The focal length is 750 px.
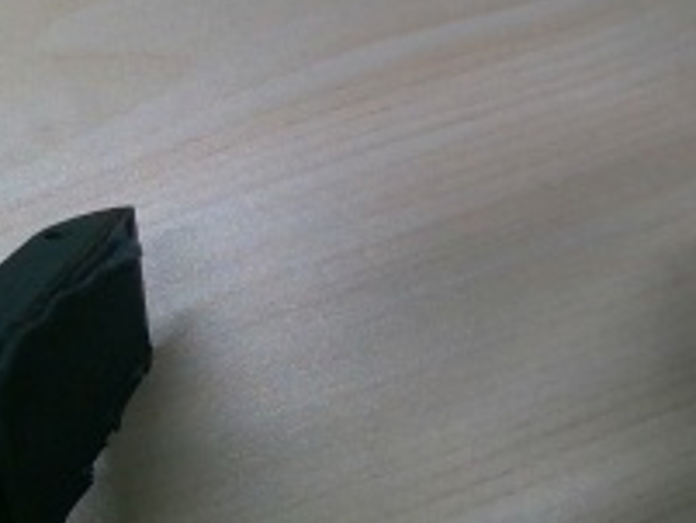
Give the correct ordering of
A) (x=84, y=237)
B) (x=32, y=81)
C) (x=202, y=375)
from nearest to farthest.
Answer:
(x=84, y=237) → (x=202, y=375) → (x=32, y=81)

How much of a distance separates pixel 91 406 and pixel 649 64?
0.103 m

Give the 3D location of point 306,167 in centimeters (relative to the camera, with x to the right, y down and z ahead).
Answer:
(-0.7, -1.5, 12.0)

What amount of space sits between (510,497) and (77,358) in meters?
0.057

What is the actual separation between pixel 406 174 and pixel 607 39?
45 millimetres

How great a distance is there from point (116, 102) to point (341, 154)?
3.9 centimetres

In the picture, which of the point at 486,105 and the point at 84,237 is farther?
the point at 486,105

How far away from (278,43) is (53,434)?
0.081 metres

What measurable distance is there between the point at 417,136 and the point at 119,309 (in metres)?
0.058

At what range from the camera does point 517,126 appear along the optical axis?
12.2 cm

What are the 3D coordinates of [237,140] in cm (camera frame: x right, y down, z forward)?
(-1.8, -2.0, 12.2)

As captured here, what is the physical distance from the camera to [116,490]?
3.96 inches

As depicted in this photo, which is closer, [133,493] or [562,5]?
[133,493]

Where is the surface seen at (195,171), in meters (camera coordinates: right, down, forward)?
(-0.024, -0.014, 0.120)

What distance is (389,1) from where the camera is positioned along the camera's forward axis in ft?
0.439

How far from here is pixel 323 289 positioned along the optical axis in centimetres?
11.1

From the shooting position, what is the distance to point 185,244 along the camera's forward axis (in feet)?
0.377

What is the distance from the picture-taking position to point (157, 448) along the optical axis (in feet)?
0.337

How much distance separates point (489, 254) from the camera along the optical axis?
0.369ft

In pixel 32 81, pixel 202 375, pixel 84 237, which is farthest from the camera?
pixel 32 81

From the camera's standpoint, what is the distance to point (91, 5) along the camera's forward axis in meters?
0.135

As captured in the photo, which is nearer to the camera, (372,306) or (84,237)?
(84,237)

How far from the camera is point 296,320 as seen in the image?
4.30 inches
